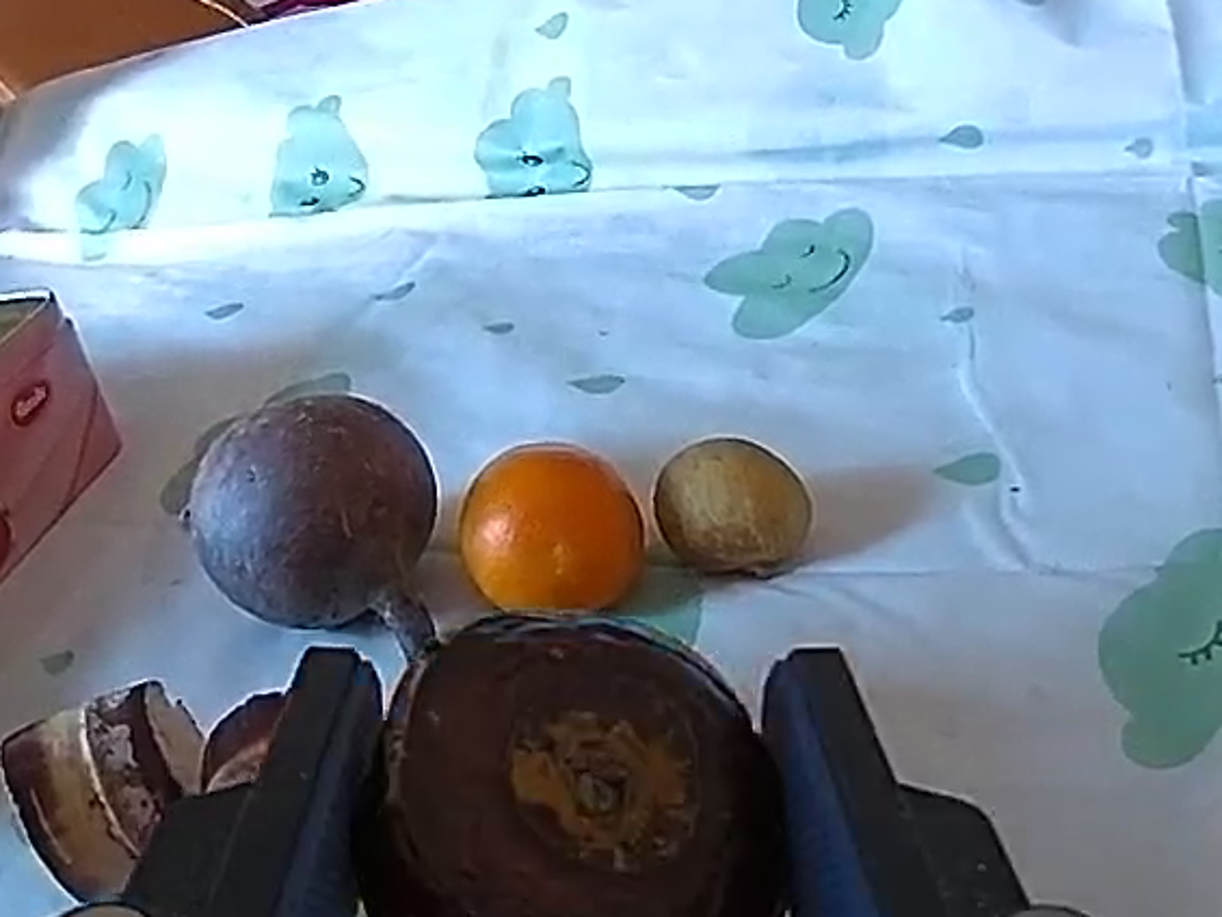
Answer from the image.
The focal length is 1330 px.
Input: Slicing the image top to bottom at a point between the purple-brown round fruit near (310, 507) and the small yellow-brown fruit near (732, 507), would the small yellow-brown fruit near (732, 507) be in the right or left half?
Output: right
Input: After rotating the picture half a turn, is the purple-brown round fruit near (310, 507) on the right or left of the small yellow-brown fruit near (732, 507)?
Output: right
